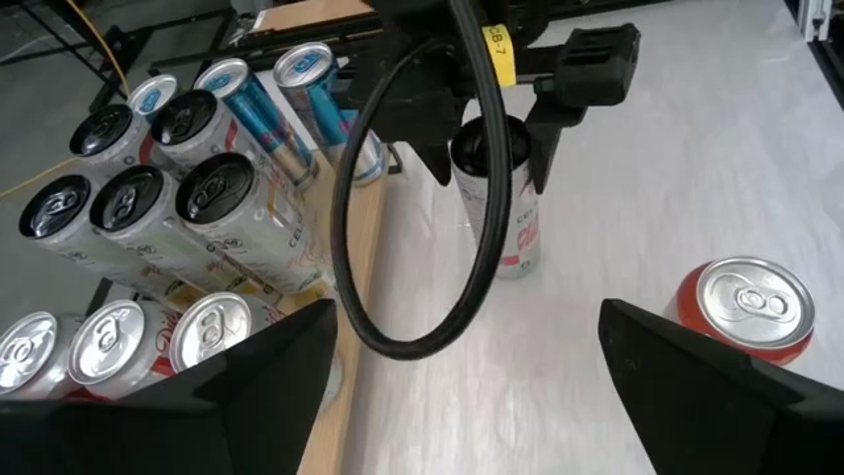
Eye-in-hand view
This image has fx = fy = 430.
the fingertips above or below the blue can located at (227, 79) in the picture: below
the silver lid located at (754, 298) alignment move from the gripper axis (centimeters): right: 16.8, down: 5.2
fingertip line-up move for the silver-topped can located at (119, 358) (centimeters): left: 20.0, down: 10.1
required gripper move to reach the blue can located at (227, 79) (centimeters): left: 17.7, up: 6.2, forward: 28.3
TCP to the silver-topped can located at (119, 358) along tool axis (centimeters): 12.3
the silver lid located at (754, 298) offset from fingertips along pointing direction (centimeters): 10.9
